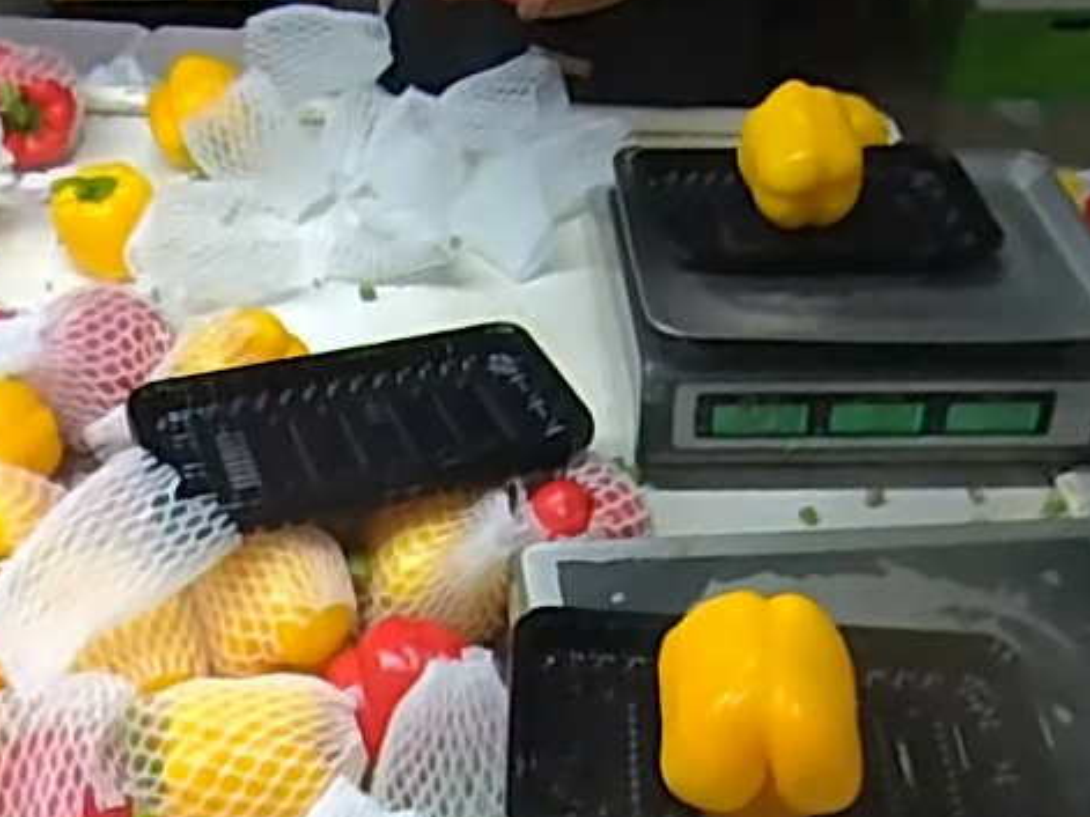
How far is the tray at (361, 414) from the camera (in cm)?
78.3
